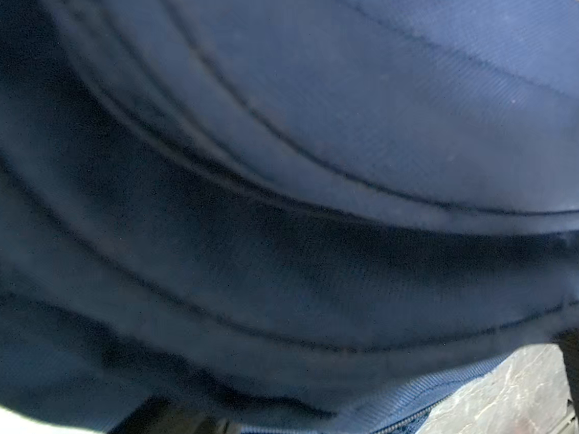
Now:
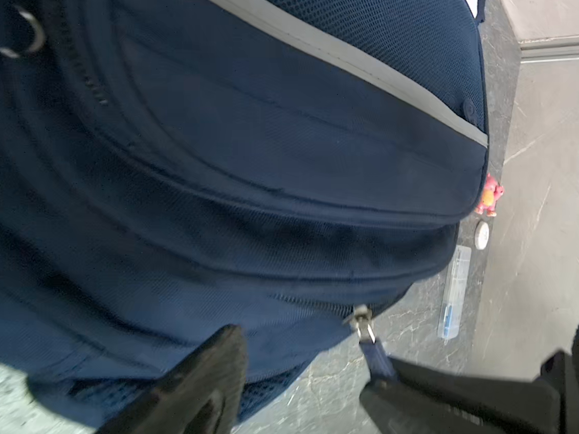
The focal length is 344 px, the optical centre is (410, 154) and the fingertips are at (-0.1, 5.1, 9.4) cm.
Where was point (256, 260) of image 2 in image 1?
[426, 313]
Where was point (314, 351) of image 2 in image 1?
[456, 387]
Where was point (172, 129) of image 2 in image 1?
[258, 101]
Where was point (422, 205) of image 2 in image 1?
out of view
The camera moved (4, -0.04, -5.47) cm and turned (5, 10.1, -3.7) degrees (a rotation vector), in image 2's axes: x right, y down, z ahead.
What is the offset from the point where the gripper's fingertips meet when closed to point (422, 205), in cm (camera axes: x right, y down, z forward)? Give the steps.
Same point in image 1: out of view, so can't triangulate
Depth ≈ 19.4 cm
Right of the camera ≈ 0.7 cm
Down from the camera ≈ 2.7 cm
Offset = (right, down, depth) - fingertips = (0.7, 2.7, 19.4) - (-0.1, 5.1, 9.4) = (0.8, -2.4, 10.0) cm
Between the fingers? no
